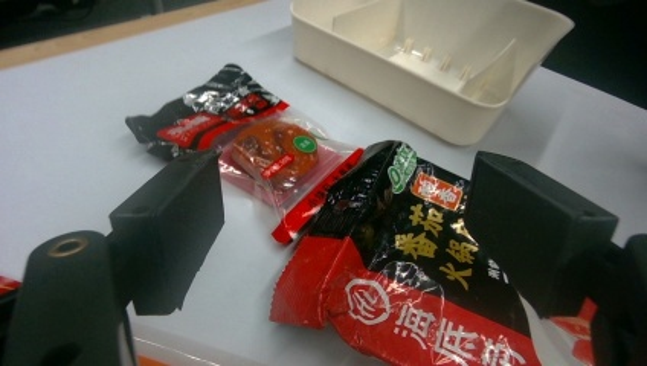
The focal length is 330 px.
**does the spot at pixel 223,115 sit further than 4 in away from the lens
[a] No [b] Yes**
b

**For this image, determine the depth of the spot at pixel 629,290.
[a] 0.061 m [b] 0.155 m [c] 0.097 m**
a

